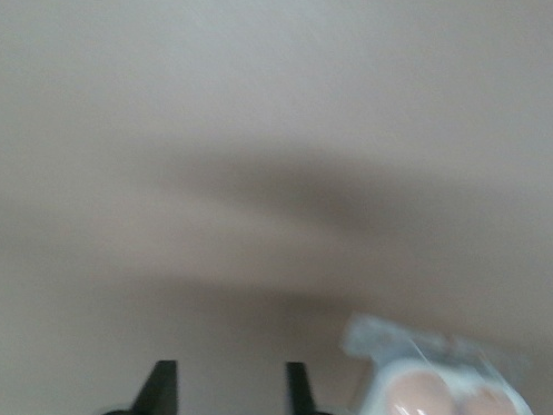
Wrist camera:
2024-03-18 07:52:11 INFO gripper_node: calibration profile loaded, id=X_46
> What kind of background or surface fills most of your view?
A plain, pale greyish-beige surface
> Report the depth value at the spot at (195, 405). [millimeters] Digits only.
326
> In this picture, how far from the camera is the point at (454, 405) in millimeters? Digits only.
279
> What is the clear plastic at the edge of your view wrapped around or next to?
Pinkish, rounded items
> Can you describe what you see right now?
A blurry, mostly plain pale surface with soft shadows, two dark gripper fingers at the bottom edge, and some pinkish round things in clear plastic wrap at the lower right.
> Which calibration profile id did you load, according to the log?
X_46
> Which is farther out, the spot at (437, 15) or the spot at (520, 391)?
spot at (520, 391)
